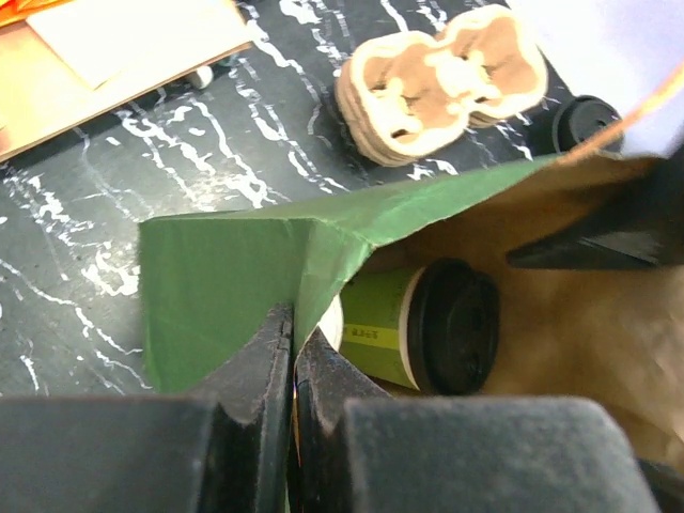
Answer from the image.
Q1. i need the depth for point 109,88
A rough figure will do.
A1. Around 328 mm

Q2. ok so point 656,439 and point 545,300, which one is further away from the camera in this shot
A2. Point 545,300

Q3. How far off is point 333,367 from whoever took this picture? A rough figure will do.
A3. Around 93 mm

